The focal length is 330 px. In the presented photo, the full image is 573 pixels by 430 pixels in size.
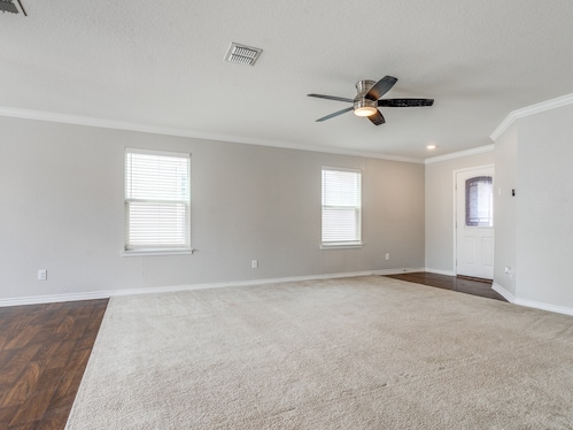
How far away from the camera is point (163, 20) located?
2.43 m

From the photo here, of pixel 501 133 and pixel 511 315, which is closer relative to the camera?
pixel 511 315

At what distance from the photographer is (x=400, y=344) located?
2.75 metres

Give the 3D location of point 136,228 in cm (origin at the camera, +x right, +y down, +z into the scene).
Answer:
(-223, 20, 498)

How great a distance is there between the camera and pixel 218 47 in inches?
110

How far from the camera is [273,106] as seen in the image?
4.11m

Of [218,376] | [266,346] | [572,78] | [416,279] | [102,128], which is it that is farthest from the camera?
[416,279]

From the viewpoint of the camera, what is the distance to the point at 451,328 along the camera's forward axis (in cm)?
315

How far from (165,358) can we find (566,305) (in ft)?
14.1

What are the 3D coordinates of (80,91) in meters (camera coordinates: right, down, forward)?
(-2.26, -1.35, 3.75)

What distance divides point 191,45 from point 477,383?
3.24m

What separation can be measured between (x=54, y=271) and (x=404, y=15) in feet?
16.3

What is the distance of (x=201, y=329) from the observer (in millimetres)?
3248

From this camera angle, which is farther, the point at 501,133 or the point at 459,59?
the point at 501,133

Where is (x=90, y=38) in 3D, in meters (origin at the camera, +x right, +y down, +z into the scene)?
(-1.54, -1.38, 2.69)

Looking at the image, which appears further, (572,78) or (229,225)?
(229,225)

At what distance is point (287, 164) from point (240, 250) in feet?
5.68

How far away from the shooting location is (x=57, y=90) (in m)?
3.73

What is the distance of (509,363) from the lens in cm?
233

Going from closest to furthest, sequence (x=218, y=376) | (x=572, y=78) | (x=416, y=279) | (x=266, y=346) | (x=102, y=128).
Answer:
(x=218, y=376) < (x=266, y=346) < (x=572, y=78) < (x=102, y=128) < (x=416, y=279)

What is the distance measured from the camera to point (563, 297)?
3.70 metres

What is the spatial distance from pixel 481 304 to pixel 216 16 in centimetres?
425

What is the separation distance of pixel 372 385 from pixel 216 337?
1533mm
